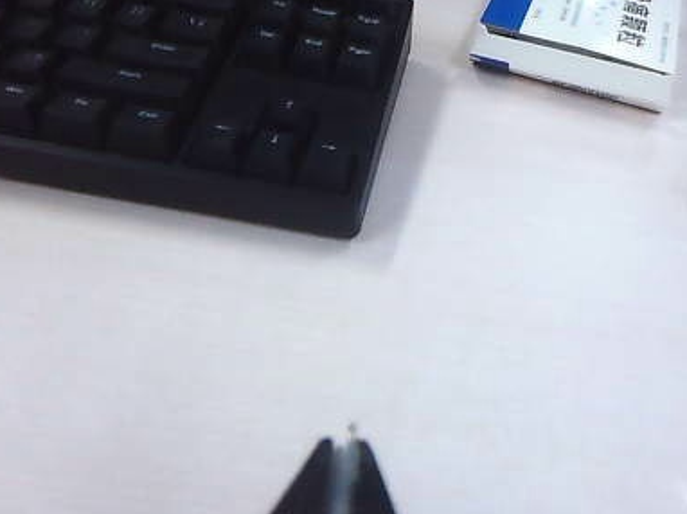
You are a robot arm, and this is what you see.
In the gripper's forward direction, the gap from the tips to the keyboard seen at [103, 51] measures 0.225 m.
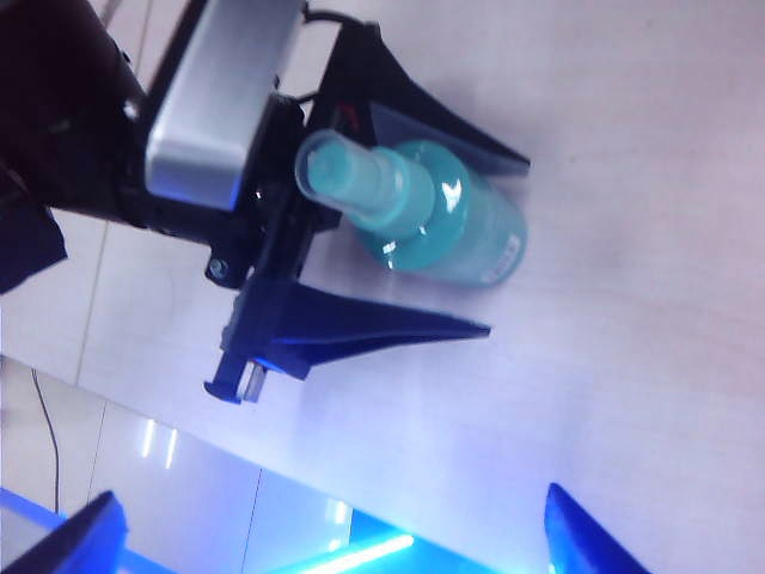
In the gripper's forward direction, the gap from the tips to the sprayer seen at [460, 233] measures 0.103 m.
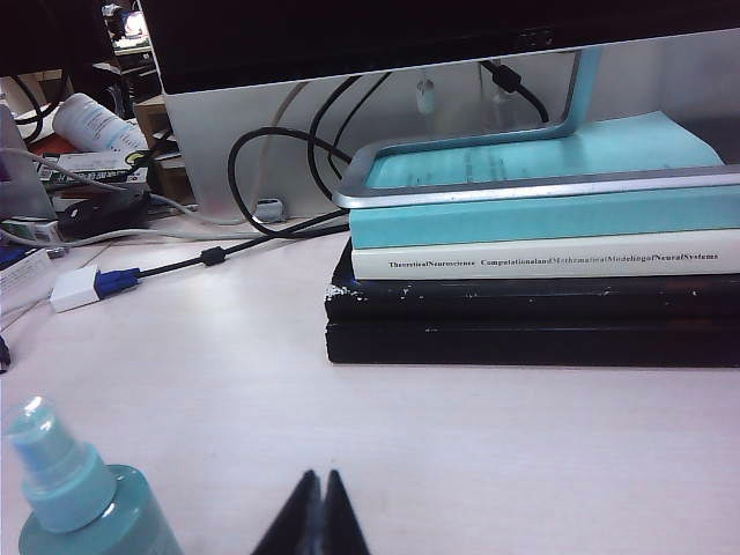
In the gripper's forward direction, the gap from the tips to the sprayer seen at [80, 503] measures 0.045 m.
